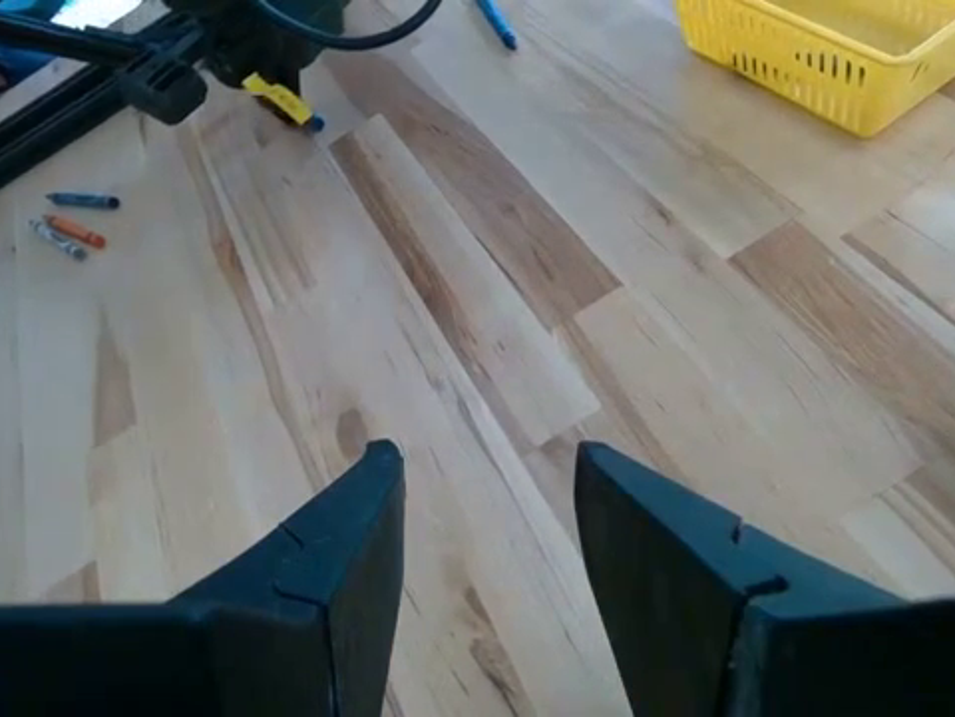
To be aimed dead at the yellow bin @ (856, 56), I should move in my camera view up.
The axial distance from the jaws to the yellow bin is 20.5 cm.
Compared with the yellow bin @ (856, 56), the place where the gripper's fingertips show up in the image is lower.
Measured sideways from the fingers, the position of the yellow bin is 16.7 cm right.
